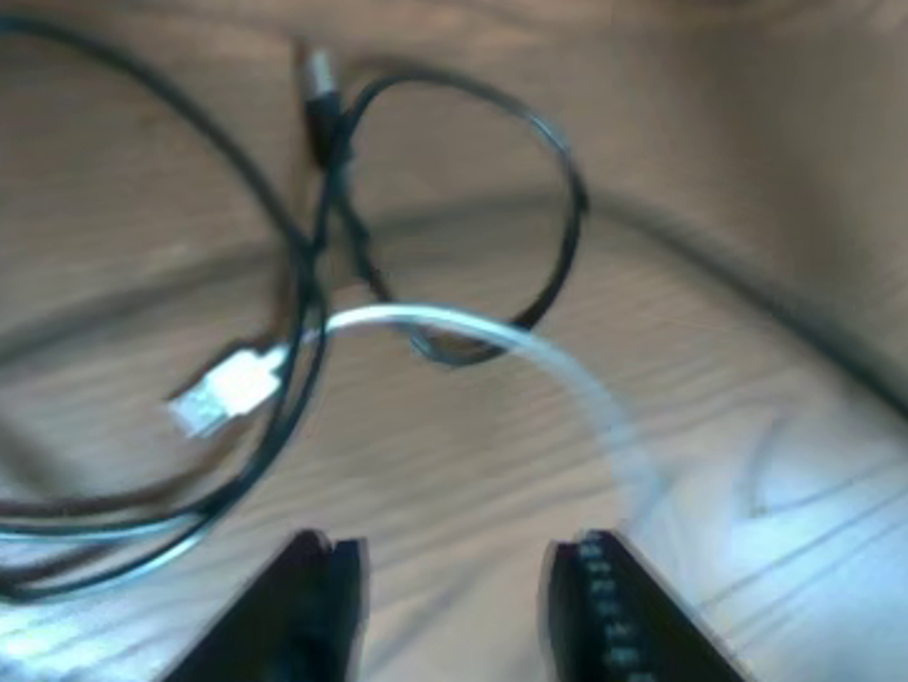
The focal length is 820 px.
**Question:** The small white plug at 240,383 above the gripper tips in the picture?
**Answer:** Yes.

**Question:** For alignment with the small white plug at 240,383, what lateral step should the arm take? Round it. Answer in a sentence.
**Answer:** The side-to-side move that centers the gripper on the small white plug at 240,383 is 6 cm to the left.

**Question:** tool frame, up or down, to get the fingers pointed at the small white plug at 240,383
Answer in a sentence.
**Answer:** For pointing at the small white plug at 240,383, the required vertical shift in the gripper frame is down.

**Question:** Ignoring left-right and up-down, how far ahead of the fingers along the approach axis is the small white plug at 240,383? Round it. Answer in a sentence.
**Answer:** Along where the gripper points, the separation between its tips and the small white plug at 240,383 is 13 cm.

